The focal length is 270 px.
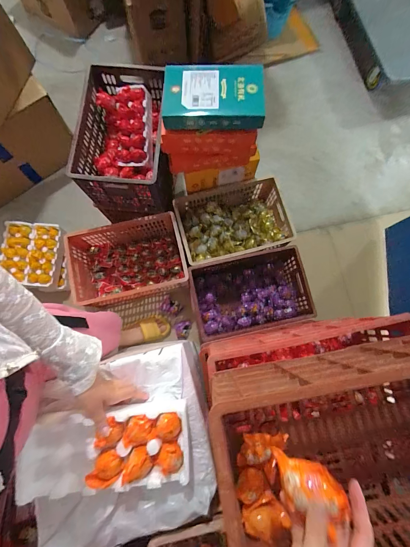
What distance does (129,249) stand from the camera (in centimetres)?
132.2

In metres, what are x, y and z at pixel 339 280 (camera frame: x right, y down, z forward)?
(0.695, 0.034, 1.400)

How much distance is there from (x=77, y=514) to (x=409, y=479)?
2.076ft

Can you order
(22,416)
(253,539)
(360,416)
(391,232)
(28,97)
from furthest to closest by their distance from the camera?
(391,232) > (28,97) > (360,416) > (253,539) > (22,416)

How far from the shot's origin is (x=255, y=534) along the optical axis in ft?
1.57

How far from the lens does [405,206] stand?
1.36 metres

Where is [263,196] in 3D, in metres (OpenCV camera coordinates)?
(0.285, -0.374, 1.321)

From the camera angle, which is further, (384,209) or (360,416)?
(384,209)

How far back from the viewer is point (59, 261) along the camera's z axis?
1.28 meters

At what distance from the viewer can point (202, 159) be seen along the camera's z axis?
3.252ft

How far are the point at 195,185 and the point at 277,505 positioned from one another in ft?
3.47

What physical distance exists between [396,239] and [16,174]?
72.58 inches

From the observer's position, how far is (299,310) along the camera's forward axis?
117.0 centimetres

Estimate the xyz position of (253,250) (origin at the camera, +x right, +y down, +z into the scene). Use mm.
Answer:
(204, -96, 1146)

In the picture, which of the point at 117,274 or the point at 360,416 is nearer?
the point at 360,416

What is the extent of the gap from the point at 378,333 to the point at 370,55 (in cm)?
150.1

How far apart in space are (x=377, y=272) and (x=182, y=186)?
101.1cm

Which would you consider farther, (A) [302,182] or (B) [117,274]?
(A) [302,182]

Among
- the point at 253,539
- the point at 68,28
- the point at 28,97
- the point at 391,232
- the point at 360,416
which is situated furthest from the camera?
the point at 68,28

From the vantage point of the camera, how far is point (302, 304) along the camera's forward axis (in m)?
1.17

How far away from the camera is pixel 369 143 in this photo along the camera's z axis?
1.46m

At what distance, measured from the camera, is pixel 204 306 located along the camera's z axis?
50.04 inches

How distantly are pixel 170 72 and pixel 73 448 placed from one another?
103.0 centimetres
